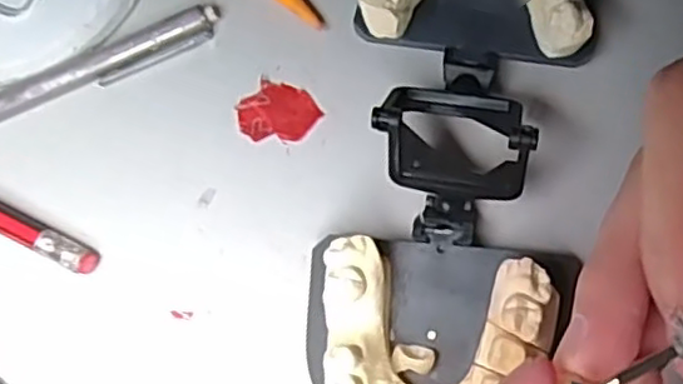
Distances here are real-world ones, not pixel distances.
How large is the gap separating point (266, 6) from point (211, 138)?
47mm

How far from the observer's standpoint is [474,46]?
0.229 metres

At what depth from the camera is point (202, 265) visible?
0.242 metres

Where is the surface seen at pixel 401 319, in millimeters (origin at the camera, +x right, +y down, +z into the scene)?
(17, 35, 216)

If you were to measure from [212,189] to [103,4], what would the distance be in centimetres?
7.0

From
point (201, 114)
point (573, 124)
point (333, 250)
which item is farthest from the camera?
point (201, 114)

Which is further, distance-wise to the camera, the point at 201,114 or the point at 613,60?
the point at 201,114

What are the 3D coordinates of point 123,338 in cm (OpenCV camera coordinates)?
(-6.2, 4.2, 24.0)

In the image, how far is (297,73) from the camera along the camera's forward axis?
0.253 metres

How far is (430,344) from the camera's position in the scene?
212mm

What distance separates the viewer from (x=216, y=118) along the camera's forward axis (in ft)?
0.837

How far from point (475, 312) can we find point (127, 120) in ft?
0.417

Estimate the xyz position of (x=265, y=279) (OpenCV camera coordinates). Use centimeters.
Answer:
(-2.1, 2.6, 23.7)

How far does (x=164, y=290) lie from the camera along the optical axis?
9.53 inches

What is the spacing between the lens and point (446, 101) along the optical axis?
0.222 meters

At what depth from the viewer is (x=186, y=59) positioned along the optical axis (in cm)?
26.2

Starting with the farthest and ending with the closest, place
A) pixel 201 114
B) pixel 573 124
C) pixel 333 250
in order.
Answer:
pixel 201 114 → pixel 573 124 → pixel 333 250

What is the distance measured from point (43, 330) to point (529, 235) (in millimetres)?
145

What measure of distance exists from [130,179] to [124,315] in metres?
0.042

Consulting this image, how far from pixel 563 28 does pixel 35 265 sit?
0.566 ft

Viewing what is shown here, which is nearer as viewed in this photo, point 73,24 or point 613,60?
point 613,60

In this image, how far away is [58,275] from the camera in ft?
0.815

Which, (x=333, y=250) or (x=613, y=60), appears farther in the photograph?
(x=613, y=60)
